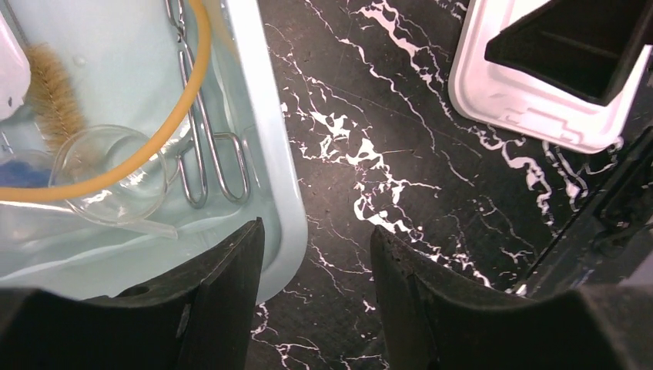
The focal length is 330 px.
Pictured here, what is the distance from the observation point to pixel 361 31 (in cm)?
28.4

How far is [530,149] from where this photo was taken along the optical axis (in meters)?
0.350

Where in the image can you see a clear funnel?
(115, 202)

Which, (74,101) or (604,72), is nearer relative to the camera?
(604,72)

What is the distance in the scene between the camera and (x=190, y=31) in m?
0.244

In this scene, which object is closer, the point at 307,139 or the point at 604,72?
the point at 604,72

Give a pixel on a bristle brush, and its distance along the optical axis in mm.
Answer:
(49, 100), 225 mm

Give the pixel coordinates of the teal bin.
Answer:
(271, 115)

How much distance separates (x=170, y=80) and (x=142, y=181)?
7.8 cm

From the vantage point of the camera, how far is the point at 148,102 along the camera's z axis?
24.6 centimetres

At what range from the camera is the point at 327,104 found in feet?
0.935

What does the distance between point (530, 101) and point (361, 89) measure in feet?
0.561

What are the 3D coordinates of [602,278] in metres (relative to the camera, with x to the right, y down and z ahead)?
(0.350, 0.112, 0.408)

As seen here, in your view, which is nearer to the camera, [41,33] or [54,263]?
[41,33]

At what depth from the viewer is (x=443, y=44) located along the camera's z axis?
306mm

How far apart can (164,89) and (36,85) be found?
79 mm

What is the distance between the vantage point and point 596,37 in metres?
0.163

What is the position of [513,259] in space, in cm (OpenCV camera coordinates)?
(21.4, 7.9, 36.6)

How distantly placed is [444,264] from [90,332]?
0.345 meters

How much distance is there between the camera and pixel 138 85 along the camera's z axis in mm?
242
